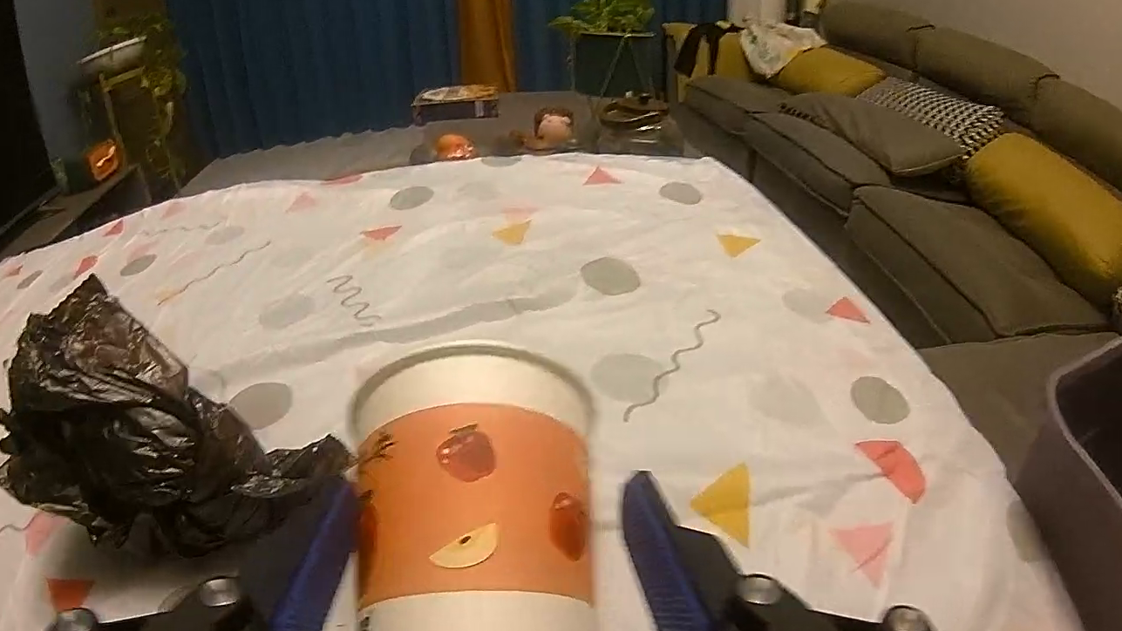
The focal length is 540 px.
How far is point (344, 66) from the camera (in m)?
2.661
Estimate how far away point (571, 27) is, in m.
1.059
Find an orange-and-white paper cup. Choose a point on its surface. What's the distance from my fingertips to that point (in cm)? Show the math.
Where the fingertips would meet: pixel (491, 503), depth ≈ 12.9 cm
Orange-and-white paper cup: pixel (473, 566), depth ≈ 9.8 cm
Ahead = object depth − fingertip depth = 9.8 − 12.9 = -3.1 cm
Right of the fingertips ≈ -0.4 cm
Down from the fingertips ≈ 0.4 cm
Distance = √(ahead² + right² + down²) = √((-3.1)² + (-0.4)² + 0.4²) = 3.2 cm
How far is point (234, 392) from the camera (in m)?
0.227
